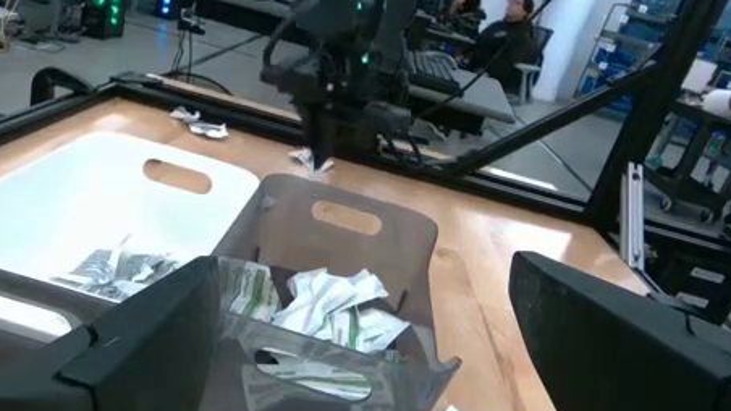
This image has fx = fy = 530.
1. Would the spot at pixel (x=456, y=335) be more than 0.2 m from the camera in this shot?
Yes
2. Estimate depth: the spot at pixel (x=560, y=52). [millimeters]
Approx. 4367 mm
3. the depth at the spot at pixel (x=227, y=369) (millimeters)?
Approx. 269 mm
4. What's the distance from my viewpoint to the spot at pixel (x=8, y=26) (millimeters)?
Approx. 3508 mm
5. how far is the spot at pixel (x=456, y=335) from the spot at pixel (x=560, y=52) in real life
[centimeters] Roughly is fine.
Approx. 441 cm
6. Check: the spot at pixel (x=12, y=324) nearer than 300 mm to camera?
Yes
